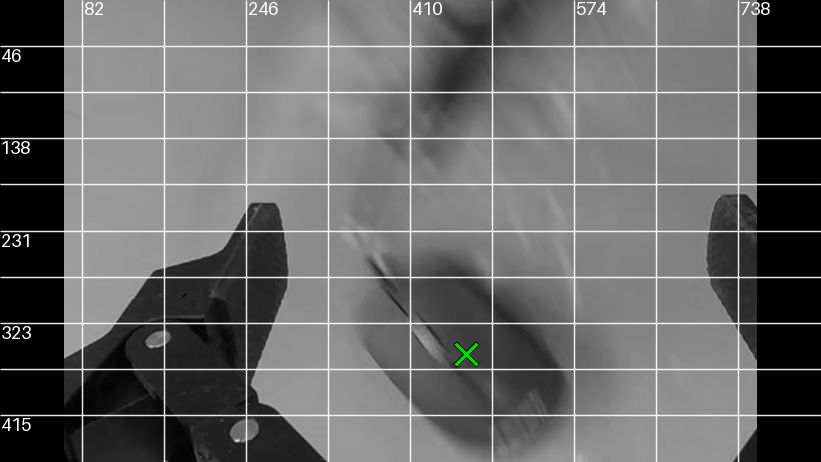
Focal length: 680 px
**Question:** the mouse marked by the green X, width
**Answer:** 6.3cm

